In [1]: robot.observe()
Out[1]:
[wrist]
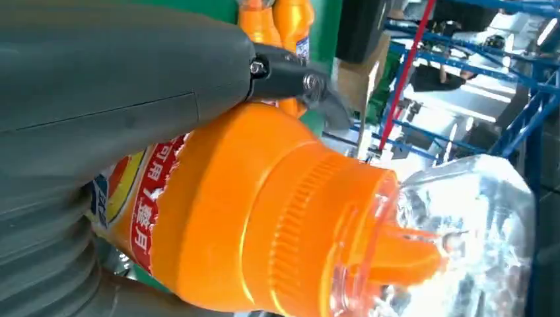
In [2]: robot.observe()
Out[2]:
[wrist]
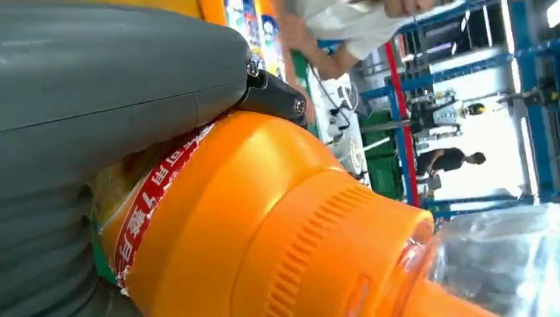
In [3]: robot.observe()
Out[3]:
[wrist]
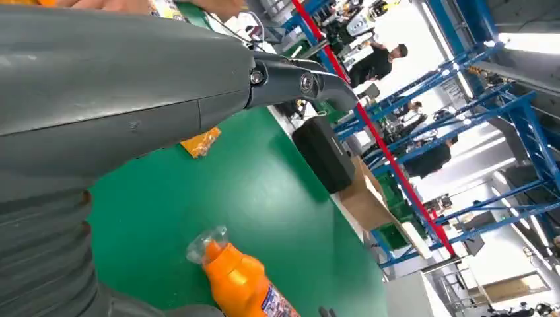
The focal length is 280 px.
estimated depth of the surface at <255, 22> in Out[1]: 0.393 m
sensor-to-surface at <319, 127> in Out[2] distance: 0.830 m
